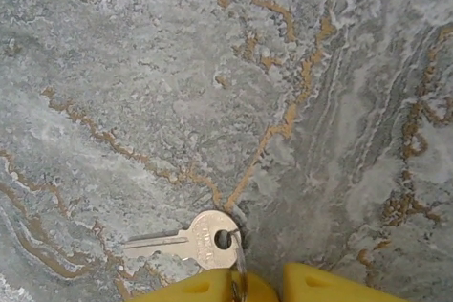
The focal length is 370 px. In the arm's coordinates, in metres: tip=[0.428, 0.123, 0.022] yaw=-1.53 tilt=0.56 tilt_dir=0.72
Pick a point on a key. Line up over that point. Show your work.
Key: pixel (193, 243)
Going straight down, the gripper lands at: (262, 279)
Error right in the picture ~ -0.021 m
Error up in the picture ~ 0.007 m
Picture right, in the arm's axes = (cos(yaw), sin(yaw)) = (cos(-1.53), sin(-1.53)) = (0.041, -0.999)
Picture up, in the arm's axes = (-sin(yaw), cos(yaw)) = (0.999, 0.041)
Move = error right * picture right + error up * picture up = -0.021 * (0.041, -0.999) + 0.007 * (0.999, 0.041) = (0.006, 0.021) m
New position = tip + move = (0.428, 0.123) + (0.006, 0.021) = (0.434, 0.144) m
Distance to move = sqrt(0.006**2 + 0.021**2) = 0.022 m
Lined up before moving (within 0.02 m)? 0.022 >= 0.02, so no
